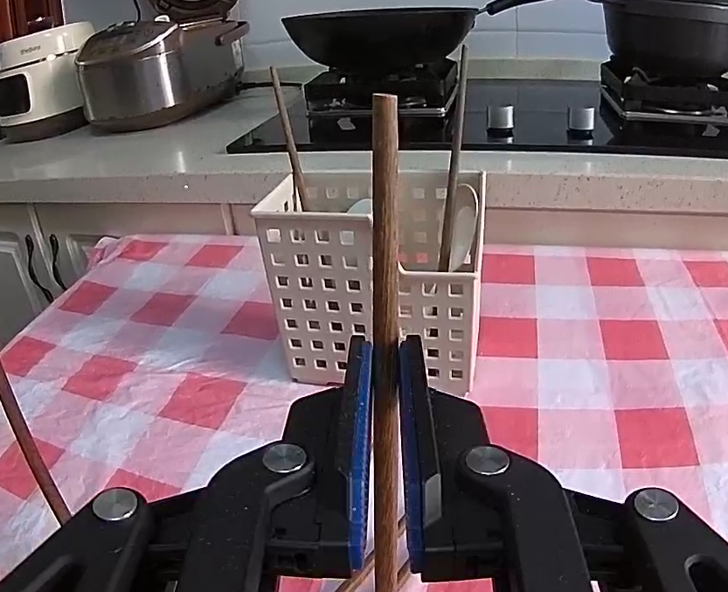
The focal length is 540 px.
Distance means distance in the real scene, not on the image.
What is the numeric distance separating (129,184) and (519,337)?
51.3cm

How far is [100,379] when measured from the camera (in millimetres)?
436

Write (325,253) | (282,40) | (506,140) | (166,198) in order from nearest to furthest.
(325,253) < (506,140) < (166,198) < (282,40)

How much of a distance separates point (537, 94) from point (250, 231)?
0.511m

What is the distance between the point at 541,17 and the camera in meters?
0.934

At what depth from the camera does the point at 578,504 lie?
77 mm

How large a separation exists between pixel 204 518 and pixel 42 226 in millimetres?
870

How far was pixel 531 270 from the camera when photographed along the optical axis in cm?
53.3

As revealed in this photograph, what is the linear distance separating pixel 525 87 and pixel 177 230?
0.620 metres

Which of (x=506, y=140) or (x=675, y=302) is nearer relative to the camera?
(x=675, y=302)

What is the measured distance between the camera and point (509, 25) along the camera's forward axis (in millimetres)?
959

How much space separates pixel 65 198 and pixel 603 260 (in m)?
0.712

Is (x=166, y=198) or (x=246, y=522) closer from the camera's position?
(x=246, y=522)

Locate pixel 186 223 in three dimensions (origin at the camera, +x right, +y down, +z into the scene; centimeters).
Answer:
(-23.3, -9.1, 67.7)

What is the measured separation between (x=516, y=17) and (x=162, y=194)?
77.1cm

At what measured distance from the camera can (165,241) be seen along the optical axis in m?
0.677

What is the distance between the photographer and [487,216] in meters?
0.565

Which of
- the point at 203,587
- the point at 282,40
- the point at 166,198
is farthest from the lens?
the point at 282,40

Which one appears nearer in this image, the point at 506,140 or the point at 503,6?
the point at 506,140

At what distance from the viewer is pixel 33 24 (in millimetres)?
871

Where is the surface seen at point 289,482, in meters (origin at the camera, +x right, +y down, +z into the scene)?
(-0.011, 0.028, 0.078)

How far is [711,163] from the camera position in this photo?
1.663 ft

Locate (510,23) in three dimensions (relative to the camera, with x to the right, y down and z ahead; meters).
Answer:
(0.295, -0.541, 0.956)
